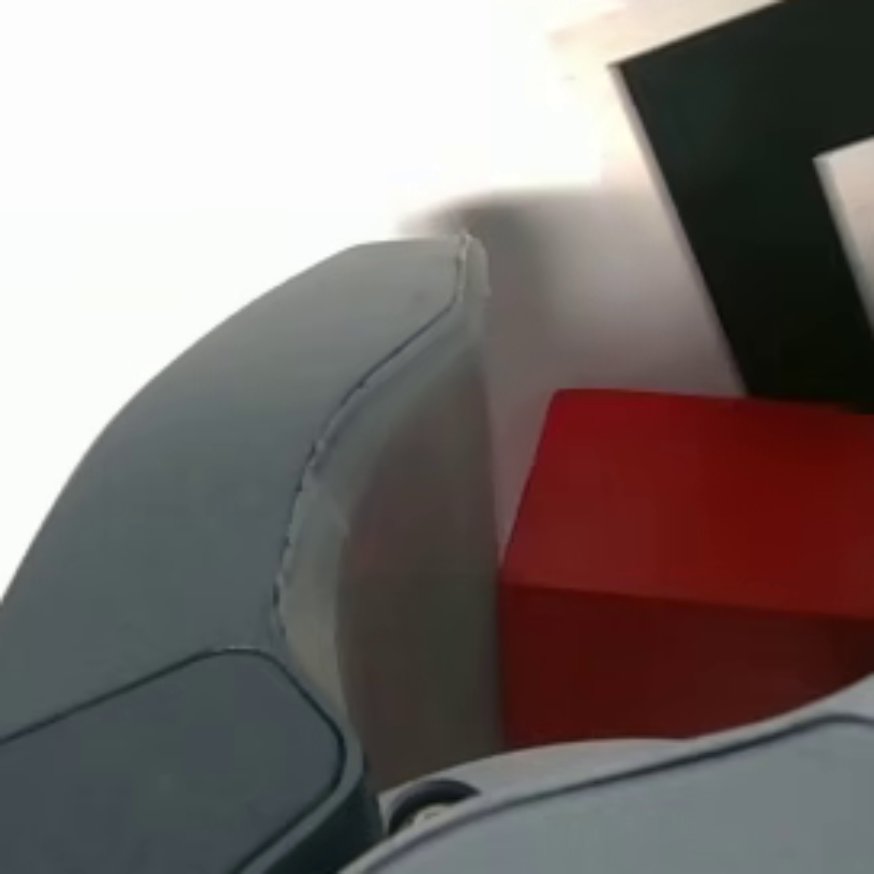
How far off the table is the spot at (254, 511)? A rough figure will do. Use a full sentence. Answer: Measured up from the table, the spot at (254, 511) is at 7 centimetres.
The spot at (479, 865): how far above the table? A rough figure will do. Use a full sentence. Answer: Relative to the table, the height of the spot at (479, 865) is 10 centimetres.
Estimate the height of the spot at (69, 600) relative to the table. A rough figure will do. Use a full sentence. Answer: Relative to the table, the height of the spot at (69, 600) is 8 centimetres.
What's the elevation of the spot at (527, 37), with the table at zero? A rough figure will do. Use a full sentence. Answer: The spot at (527, 37) is 0 centimetres above the table.
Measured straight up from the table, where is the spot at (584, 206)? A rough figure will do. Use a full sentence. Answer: The spot at (584, 206) is 0 centimetres above the table.
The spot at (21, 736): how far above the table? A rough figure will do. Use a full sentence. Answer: Measured up from the table, the spot at (21, 736) is at 9 centimetres.
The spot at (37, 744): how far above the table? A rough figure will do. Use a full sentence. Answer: Relative to the table, the height of the spot at (37, 744) is 9 centimetres.
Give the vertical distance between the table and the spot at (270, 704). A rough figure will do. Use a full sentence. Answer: The spot at (270, 704) is 9 centimetres above the table.
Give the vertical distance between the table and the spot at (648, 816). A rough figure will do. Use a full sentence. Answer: Relative to the table, the height of the spot at (648, 816) is 10 centimetres.
